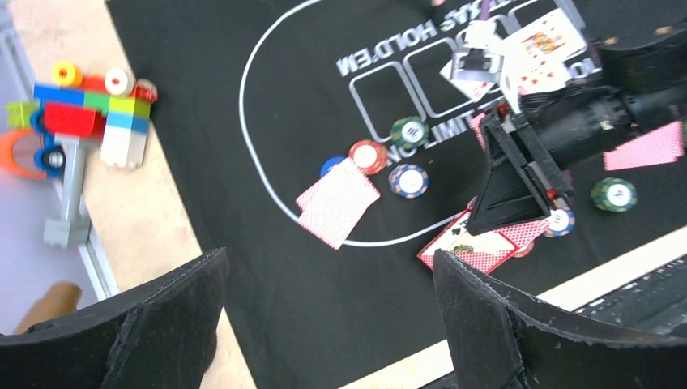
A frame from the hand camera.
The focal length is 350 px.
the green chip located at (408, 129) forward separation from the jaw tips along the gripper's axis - 10.8 inches.
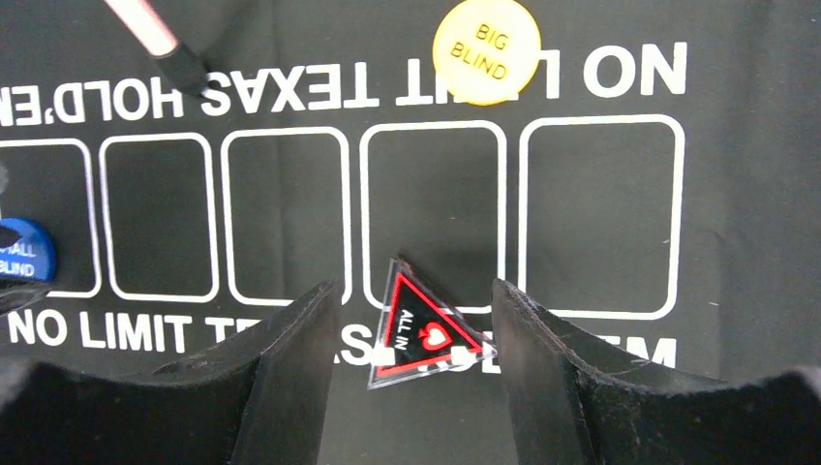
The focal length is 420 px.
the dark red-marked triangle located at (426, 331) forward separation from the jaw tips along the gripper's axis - 1.1 inches.
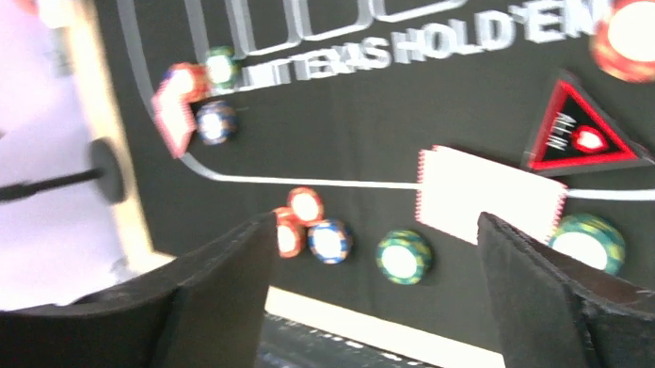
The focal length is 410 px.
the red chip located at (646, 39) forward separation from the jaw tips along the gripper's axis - 4.0 inches.
